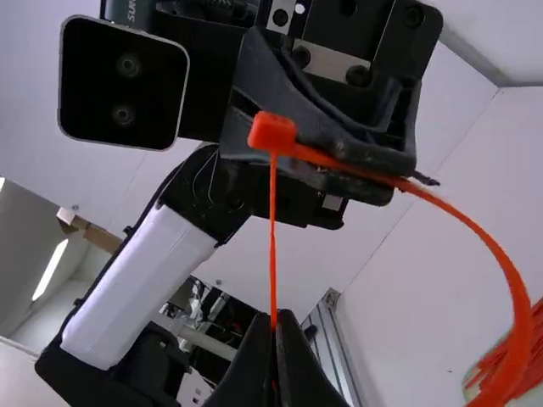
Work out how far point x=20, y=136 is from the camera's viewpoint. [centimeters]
about 72.7cm
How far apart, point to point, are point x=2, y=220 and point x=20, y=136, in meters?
about 2.630m
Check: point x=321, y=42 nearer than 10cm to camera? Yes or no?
no
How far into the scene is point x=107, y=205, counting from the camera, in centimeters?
about 78.3cm
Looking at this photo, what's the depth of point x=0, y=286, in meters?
about 3.130m
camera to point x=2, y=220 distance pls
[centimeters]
about 272.9cm
